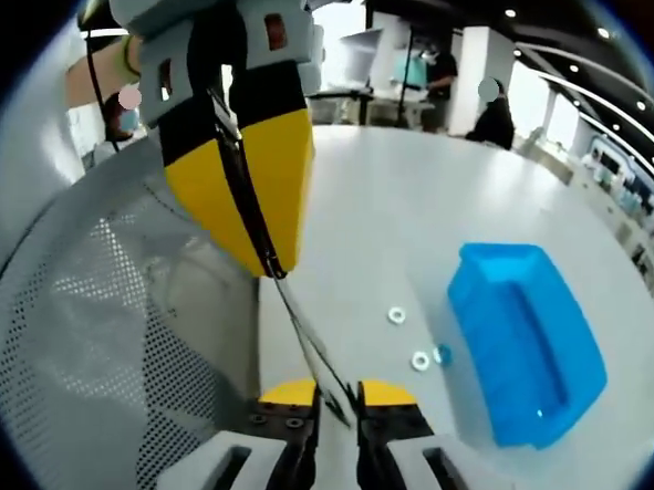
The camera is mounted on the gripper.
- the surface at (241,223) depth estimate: 6.5cm
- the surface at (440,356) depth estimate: 15.2cm
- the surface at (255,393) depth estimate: 14.0cm
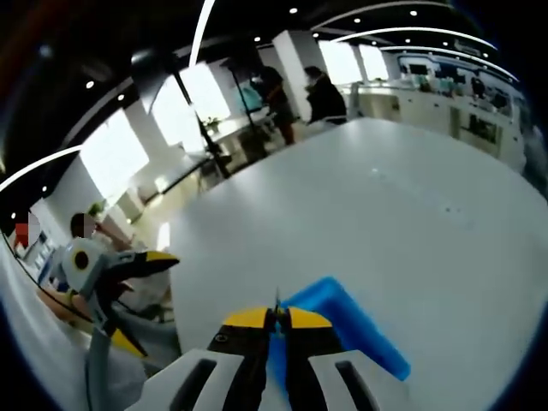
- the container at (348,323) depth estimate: 20.5cm
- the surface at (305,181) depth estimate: 51.5cm
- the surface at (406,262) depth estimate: 23.8cm
